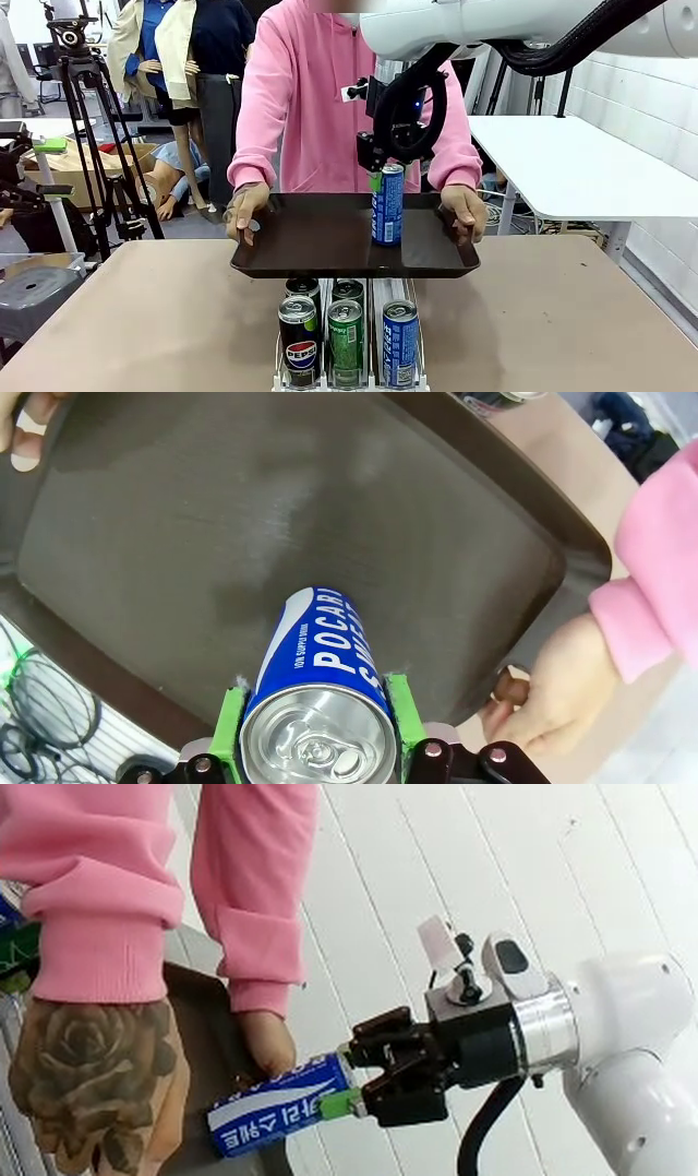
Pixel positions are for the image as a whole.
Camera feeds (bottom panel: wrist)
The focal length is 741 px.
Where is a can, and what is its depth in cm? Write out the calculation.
Position in the image: (278, 1111)
Endpoints: (213, 1137), (349, 1076)
Apparent span = √((349 − 213)² + (1137 − 1076)²) = 149 px
Actual span ≈ 13.2 cm
Distance = focal length × actual span / apparent span = 741 × 13.2 / 149 = 65.6 cm
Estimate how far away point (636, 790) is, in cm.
184.6
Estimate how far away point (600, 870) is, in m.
1.896
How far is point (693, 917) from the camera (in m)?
1.820
